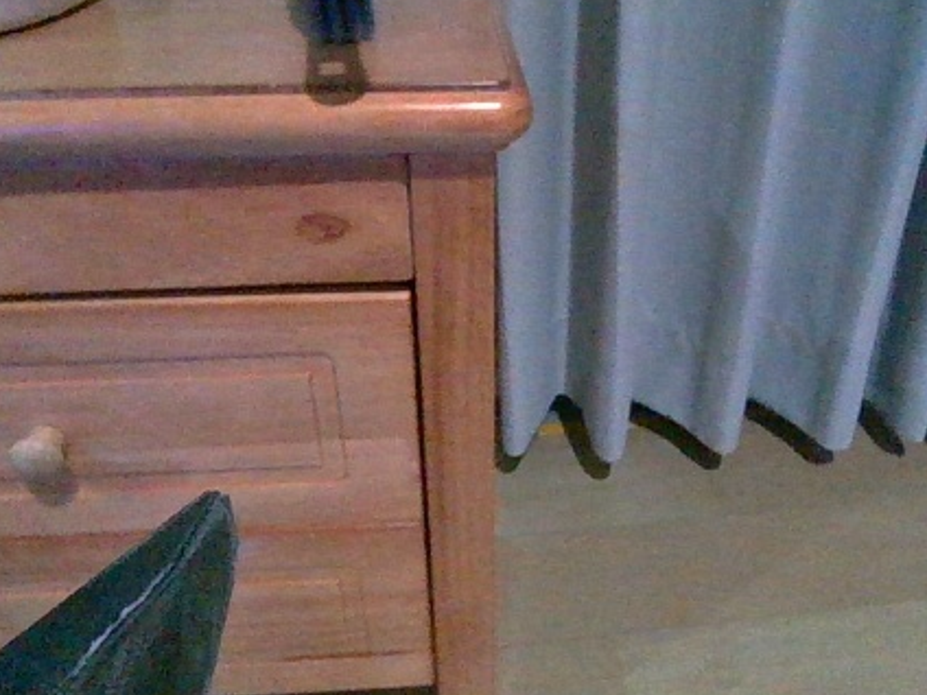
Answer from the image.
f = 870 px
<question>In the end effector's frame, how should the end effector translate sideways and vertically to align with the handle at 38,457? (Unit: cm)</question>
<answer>Left: 23.7 centimetres, down: 19.1 centimetres</answer>
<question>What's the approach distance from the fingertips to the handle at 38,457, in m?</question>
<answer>About 0.252 metres</answer>
